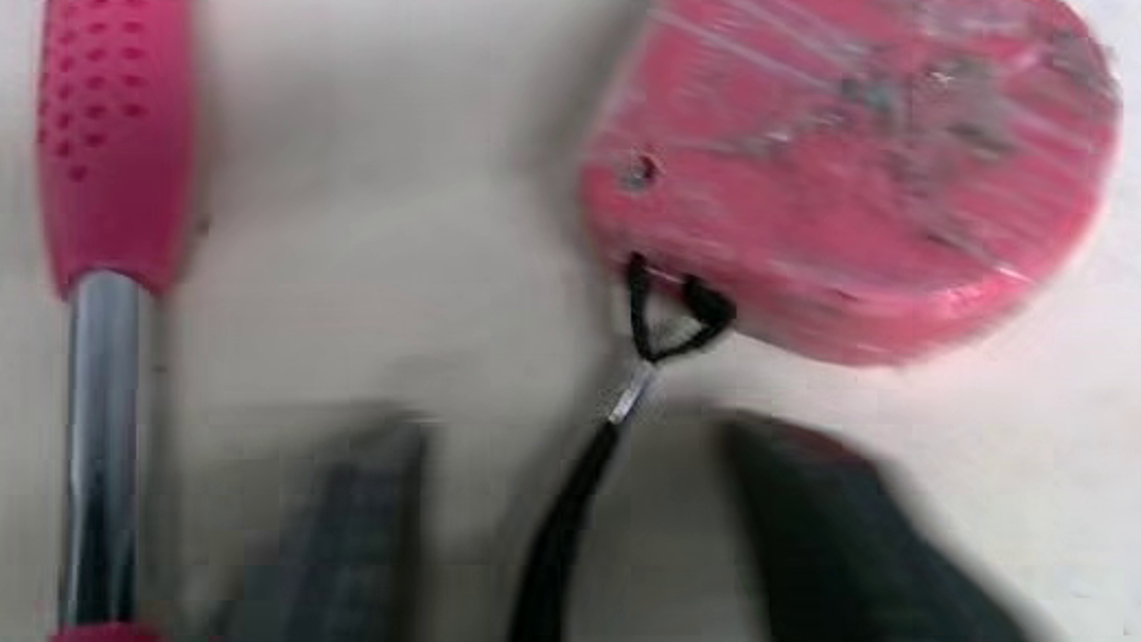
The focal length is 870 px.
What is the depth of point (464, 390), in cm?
11.2
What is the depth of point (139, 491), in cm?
10.5
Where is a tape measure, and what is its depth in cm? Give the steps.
Position in the image: (865, 148)
Opposite edges: (627, 53), (1089, 225)
Size in the image = √((1089 - 627)² + (225 - 53)²) = 493 px
True size ≈ 5.7 cm
Distance = focal length × true size / size in the image = 870 × 5.7 / 493 = 10.1 cm
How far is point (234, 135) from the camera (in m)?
0.131
